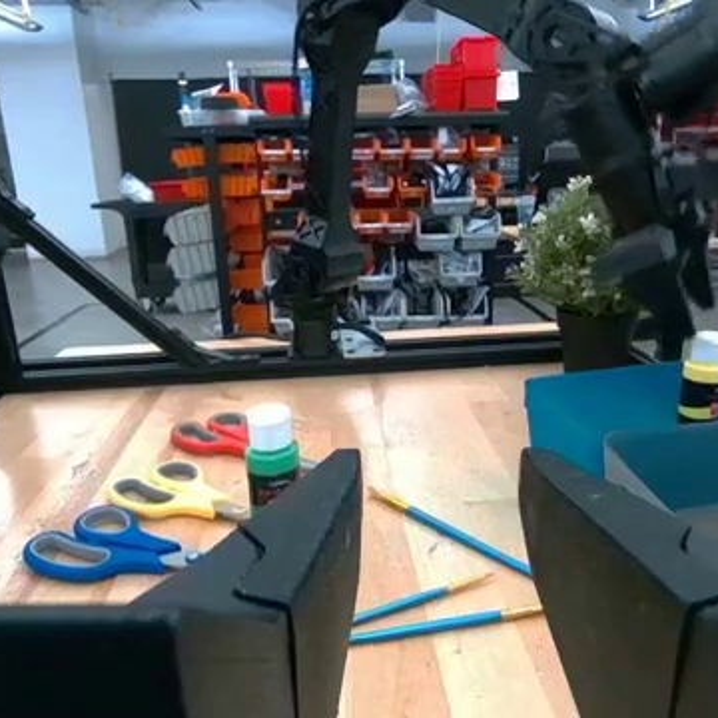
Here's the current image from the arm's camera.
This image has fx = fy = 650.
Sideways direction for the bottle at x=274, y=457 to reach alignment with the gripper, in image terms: right.
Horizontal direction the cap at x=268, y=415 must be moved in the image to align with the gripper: right.
